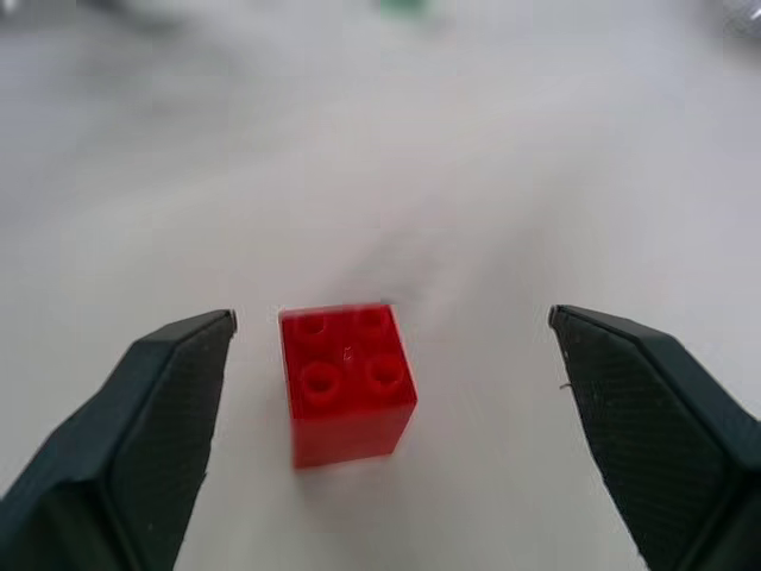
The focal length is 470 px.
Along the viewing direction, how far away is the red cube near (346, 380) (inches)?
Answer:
approximately 4.8 inches
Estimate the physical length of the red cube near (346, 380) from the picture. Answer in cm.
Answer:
approximately 4.7 centimetres
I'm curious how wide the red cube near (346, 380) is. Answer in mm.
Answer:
approximately 32 millimetres
